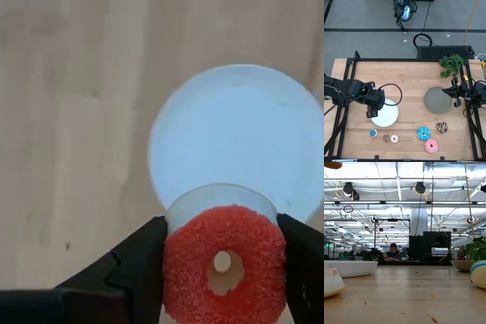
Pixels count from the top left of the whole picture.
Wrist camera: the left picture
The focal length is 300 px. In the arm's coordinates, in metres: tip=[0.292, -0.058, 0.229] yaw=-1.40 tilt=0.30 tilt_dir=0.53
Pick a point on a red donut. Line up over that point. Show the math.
Red donut: pixel (225, 267)
Spot straight below the gripper: (217, 221)
Offset right in the picture ≈ 0.003 m
Offset up in the picture ≈ -0.010 m
Picture right, in the arm's axes = (cos(yaw), sin(yaw)) = (cos(-1.40), sin(-1.40)) = (0.170, -0.985)
Picture up, in the arm's axes = (-sin(yaw), cos(yaw)) = (0.985, 0.170)
Move = offset right × picture right + offset up × picture up = 0.003 × (0.170, -0.985) + (-0.010) × (0.985, 0.170) = (-0.009, -0.005) m
New position = tip + move = (0.292, -0.058) + (-0.009, -0.005) = (0.283, -0.063) m
Length of the move = √((-0.009)² + (-0.005)²) = 0.010 m
Lined up before the move (within 0.02 m)? 0.010 < 0.02, so yes
